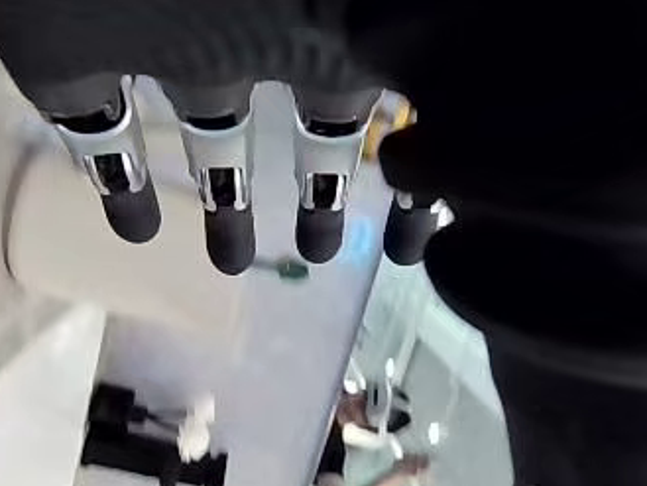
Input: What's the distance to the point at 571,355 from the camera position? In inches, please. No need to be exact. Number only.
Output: 4
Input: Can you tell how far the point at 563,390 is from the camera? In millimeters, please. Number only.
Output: 126
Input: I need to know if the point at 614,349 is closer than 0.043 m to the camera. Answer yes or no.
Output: No.
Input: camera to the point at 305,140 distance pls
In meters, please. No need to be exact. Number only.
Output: 0.19
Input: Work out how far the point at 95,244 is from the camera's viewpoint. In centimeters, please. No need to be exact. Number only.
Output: 30
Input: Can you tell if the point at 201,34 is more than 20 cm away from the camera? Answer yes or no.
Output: No.
